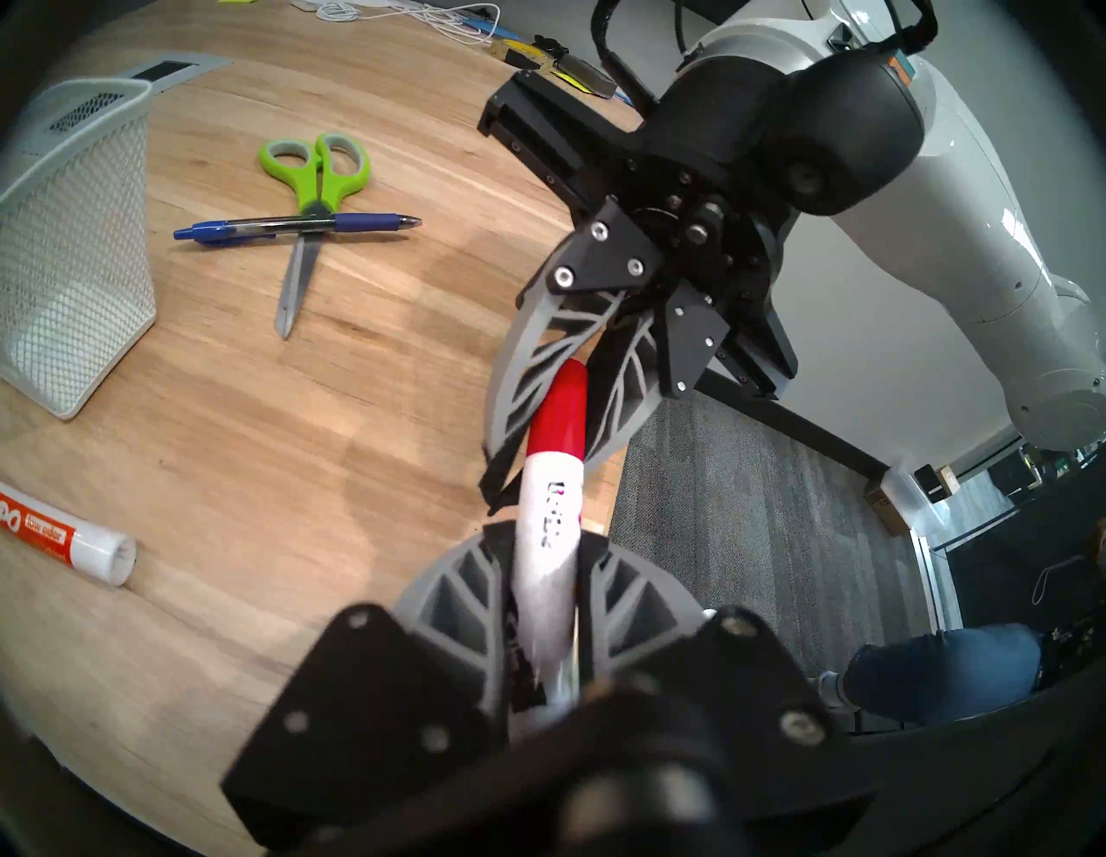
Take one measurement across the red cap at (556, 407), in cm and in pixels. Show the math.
Real size ≈ 1.4 cm
Edges: (539, 406), (586, 410)
Apparent size = √((586 − 539)² + (410 − 406)²) = 47 px
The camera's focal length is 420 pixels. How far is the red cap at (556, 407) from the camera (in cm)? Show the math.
Depth = focal length × real size ÷ apparent size = 420 × 1.4 ÷ 47 = 12.5 cm
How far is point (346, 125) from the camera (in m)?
0.32
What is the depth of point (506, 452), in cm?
12.6
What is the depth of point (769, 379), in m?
0.16
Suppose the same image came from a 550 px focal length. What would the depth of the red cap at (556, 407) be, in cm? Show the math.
Depth = focal length × real size ÷ apparent size = 550 × 1.4 ÷ 47 = 16.4 cm
